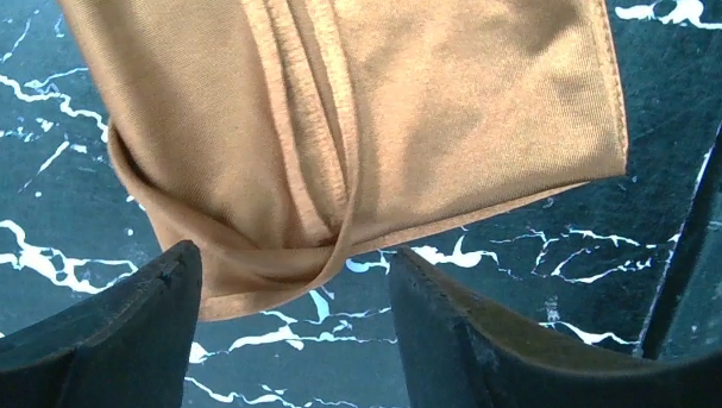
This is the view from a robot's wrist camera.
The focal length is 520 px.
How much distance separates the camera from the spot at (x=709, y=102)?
186 mm
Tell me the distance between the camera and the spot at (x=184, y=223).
174 mm
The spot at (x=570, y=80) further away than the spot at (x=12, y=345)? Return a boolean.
True
